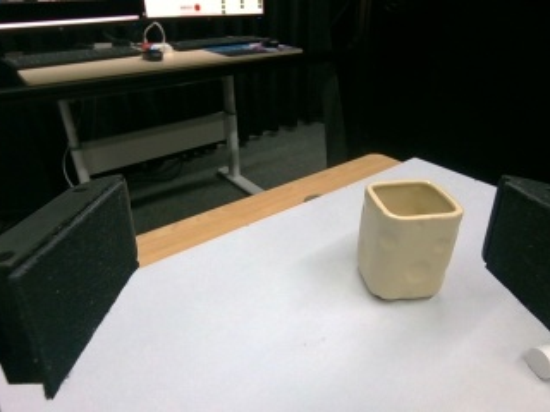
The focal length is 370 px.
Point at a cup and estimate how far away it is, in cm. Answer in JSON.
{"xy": [408, 263], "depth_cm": 37.1}
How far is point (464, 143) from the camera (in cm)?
120.3
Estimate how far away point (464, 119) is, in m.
1.182
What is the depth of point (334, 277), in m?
0.438
